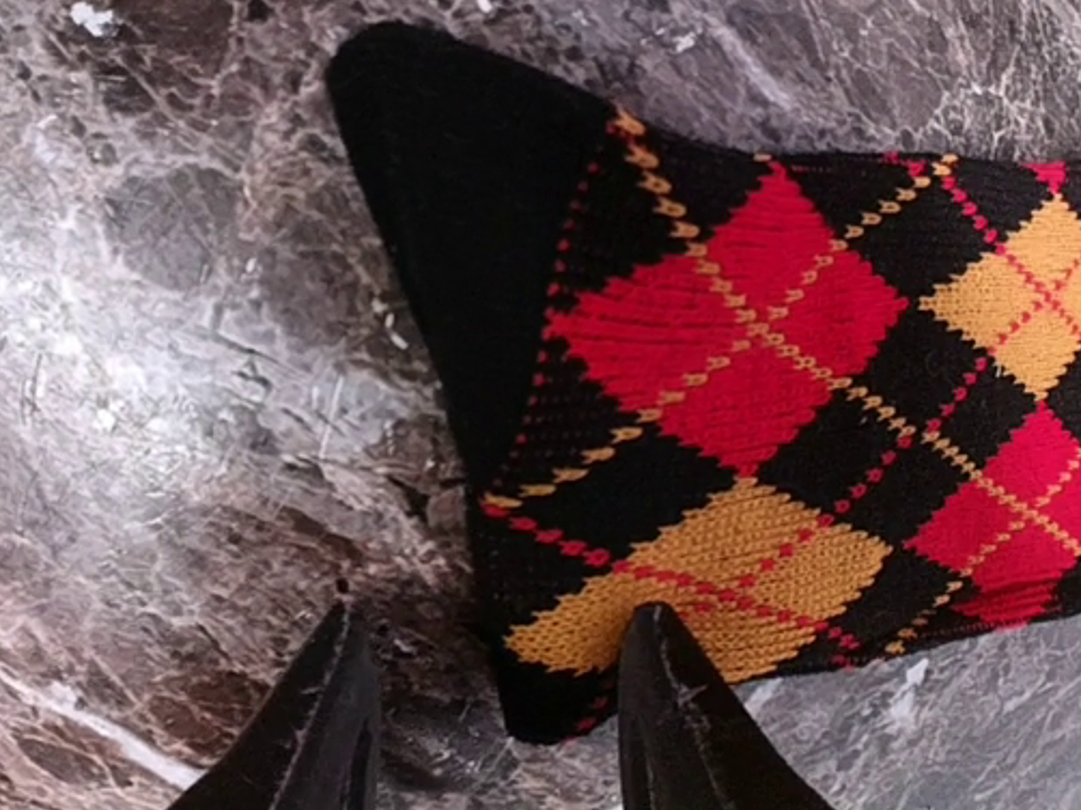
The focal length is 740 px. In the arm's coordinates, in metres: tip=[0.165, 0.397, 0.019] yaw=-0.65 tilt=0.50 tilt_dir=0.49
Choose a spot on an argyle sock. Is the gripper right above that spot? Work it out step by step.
Argyle sock: at (855, 410)
Where the gripper would land: (496, 689)
Gap right in the image: about 0.051 m
Gap up in the image: about 0.039 m
Image right, in the arm's axes = (cos(yaw), sin(yaw)) = (cos(-0.65), sin(-0.65)) = (0.796, -0.605)
Image up, in the arm's axes = (-sin(yaw), cos(yaw)) = (0.605, 0.796)
Move = gap right * image right + gap up * image up = 0.051 * (0.796, -0.605) + 0.039 * (0.605, 0.796) = (0.064, 0.000) m
Goal = tip + move = (0.165, 0.397) + (0.064, 0.000) = (0.229, 0.397) m
Length of the move = sqrt(0.064^2 + 0.000^2) = 0.064 m
Lined up (within 0.02 m)? 0.064 >= 0.02, so no
